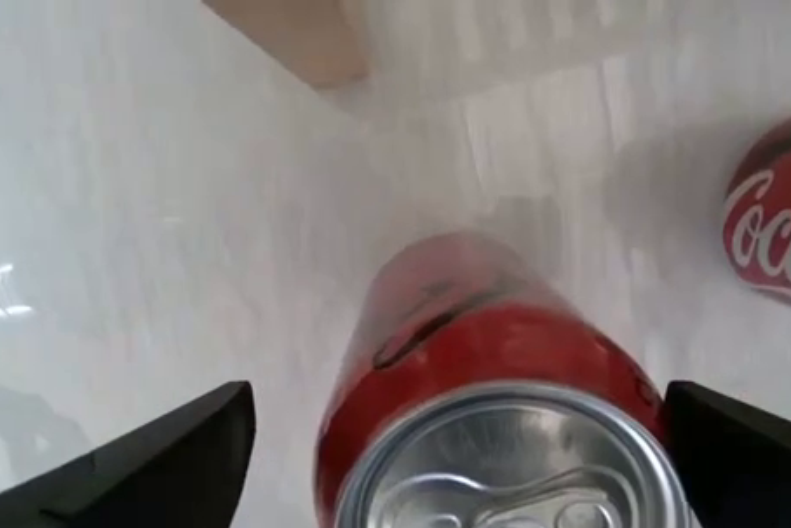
The lateral move that lines the hand up with the red canned beverage @ 504,511 is 4 millimeters right.
The end-effector-frame vertical offset from the gripper line to the red canned beverage @ 504,511 comes out to 5 millimeters down.
